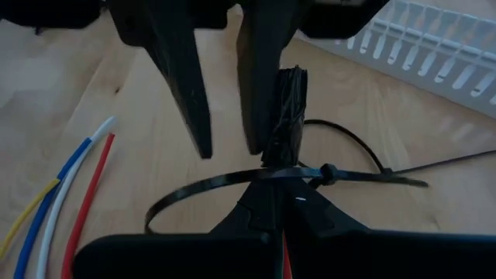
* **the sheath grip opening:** 0.5 inches.
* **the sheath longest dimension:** 1.6 inches.
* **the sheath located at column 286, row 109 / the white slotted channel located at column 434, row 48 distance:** 7.2 inches.
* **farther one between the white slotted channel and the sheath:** The white slotted channel.
